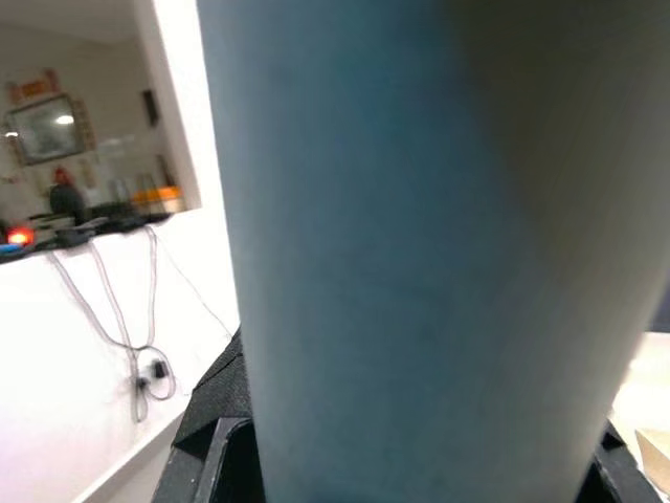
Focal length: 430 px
The pale leg at column 419, row 252 lies at a distance from the point at column 300, row 84 of about 0.025 metres.
In camera coordinates, the pale leg at column 419, row 252 has a depth of 0.052 metres.
The actual distance between the point at column 331, row 327 and the point at column 482, row 343 is close to 0.019 metres.
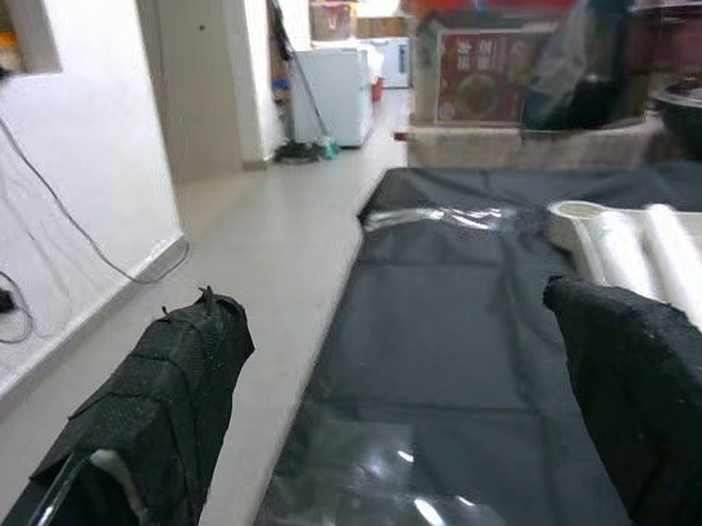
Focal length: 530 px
The red label at column 479, row 75 lies at a distance from the point at column 458, row 373 of about 0.853 metres.
In camera coordinates, the point at column 298, row 521 has a depth of 0.255 metres.
The actual distance between the point at column 614, row 384 and the point at column 411, row 131 is close to 1.051 metres.
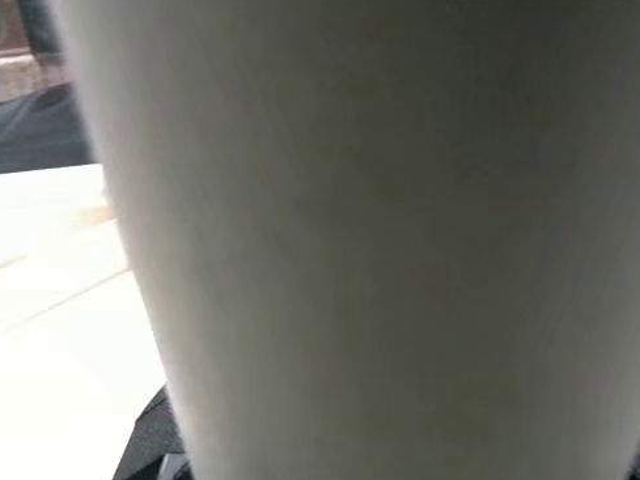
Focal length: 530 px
The point at column 479, row 351 lies at a distance from the point at column 268, row 360 of about 0.018 metres.
In camera coordinates, the leg at column 399, row 195 has a depth of 0.041 metres.
The actual distance between the point at column 145, row 474 and the leg at column 399, row 195 is close to 0.050 metres.
